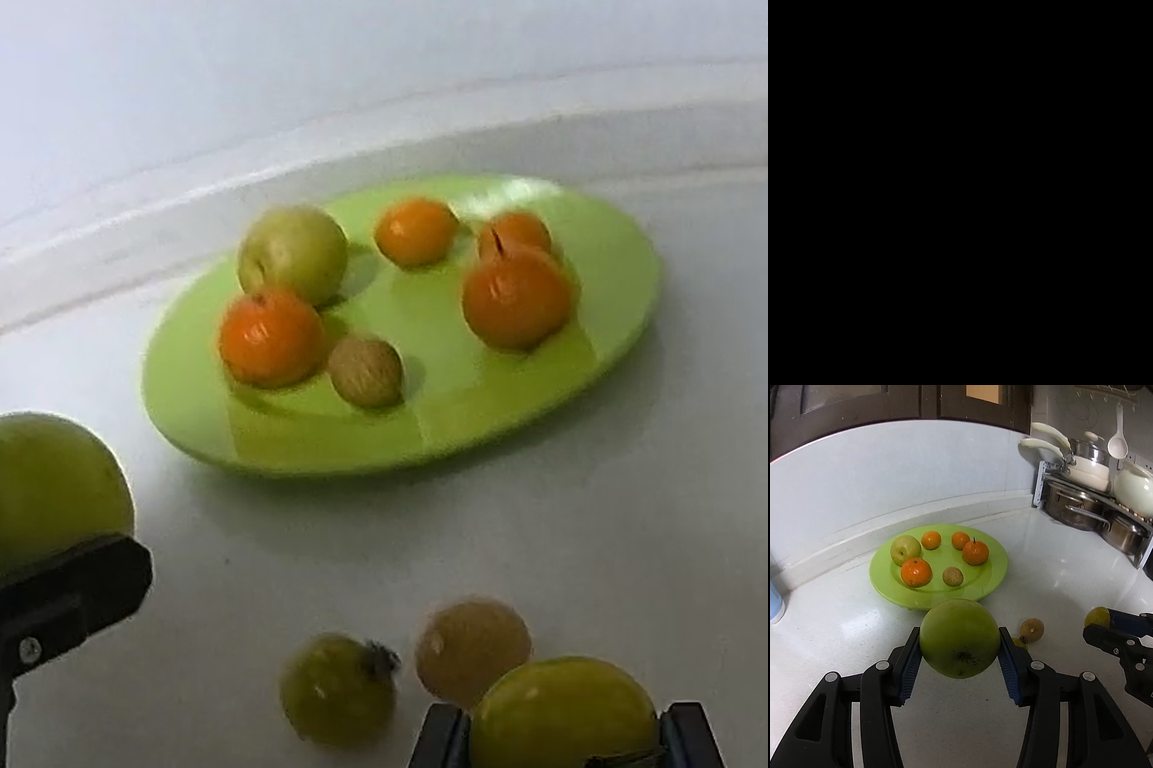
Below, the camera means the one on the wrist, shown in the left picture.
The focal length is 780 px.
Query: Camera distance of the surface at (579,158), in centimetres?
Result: approximately 41.4 cm
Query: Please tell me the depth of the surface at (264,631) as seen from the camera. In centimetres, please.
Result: approximately 22.7 cm
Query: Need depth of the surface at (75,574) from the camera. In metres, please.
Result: approximately 0.145 m
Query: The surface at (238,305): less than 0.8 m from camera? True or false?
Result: true
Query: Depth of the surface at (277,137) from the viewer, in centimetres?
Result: approximately 42.6 cm
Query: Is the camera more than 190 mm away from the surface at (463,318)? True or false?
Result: true
